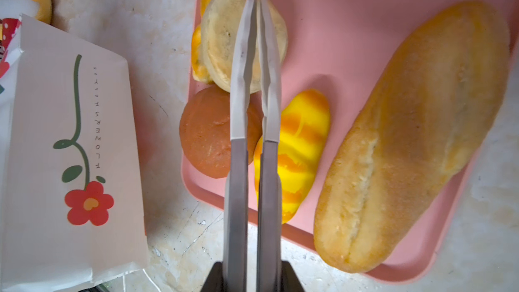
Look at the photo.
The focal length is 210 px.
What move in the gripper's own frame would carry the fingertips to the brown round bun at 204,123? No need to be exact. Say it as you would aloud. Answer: Left by thirty-eight millimetres, then up by twenty-three millimetres, then forward by one hundred thirty-four millimetres
